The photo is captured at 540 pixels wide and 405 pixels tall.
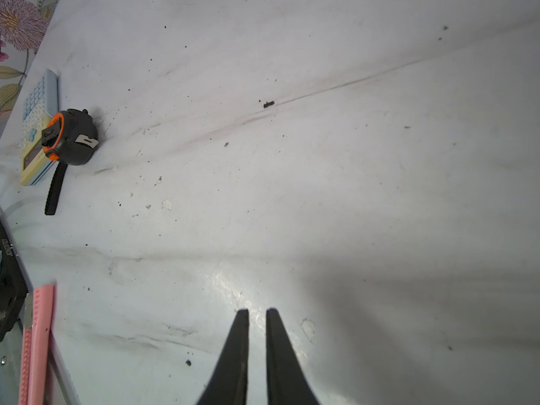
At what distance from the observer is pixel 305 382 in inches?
2.47

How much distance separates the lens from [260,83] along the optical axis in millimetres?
166

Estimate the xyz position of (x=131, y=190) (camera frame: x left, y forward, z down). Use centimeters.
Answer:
(13.4, 21.0, -1.1)

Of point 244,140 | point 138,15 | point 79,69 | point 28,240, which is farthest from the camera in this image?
point 79,69

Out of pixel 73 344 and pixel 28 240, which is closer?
pixel 73 344

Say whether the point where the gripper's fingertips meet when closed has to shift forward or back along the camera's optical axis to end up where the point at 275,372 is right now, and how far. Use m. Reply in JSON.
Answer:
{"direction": "back", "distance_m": 0.032}

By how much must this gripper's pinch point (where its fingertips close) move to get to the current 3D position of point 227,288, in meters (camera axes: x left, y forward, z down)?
(0.021, 0.055, 0.007)

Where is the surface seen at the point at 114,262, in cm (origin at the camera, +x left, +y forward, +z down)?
(14.5, 20.3, 5.2)

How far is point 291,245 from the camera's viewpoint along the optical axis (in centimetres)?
13.8

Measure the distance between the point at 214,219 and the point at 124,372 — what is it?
137 mm

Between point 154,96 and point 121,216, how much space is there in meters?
0.118

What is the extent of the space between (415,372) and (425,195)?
2.91 inches

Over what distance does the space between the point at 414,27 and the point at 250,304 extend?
17.7 cm

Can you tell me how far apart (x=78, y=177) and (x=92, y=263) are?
107mm

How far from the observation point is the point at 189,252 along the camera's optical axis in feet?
0.553

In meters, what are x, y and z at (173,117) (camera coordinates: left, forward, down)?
(0.090, 0.201, -0.074)

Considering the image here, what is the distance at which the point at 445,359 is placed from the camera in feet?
0.341

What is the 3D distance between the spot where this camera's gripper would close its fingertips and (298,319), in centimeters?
4.4

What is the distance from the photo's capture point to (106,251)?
0.211m

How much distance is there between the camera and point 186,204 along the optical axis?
6.98 inches

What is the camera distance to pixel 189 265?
167 millimetres

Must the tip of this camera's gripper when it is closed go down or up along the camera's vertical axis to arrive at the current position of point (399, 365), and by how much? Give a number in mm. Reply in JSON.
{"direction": "down", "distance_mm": 23}

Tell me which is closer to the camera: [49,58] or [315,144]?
[315,144]

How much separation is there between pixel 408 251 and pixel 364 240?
19mm

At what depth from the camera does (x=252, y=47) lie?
174 mm

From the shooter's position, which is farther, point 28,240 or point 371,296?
point 28,240

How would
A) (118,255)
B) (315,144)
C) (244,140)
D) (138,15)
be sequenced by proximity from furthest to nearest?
(138,15) > (118,255) > (244,140) > (315,144)
